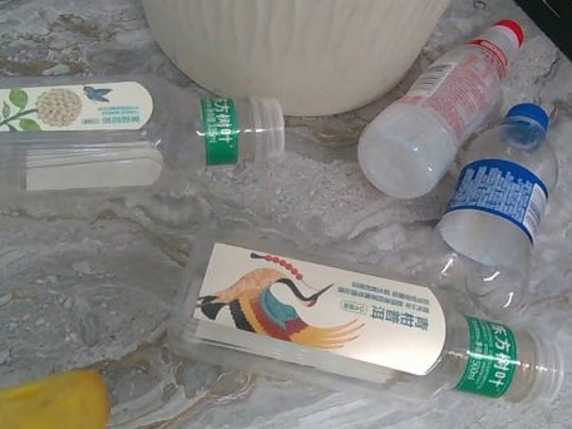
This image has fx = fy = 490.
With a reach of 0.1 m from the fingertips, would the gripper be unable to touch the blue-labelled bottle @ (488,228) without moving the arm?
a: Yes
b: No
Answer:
a
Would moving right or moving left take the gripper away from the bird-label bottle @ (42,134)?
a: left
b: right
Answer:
b
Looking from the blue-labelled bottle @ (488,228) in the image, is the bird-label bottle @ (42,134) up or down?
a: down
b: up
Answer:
b
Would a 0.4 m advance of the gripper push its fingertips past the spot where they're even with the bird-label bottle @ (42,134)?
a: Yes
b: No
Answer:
a
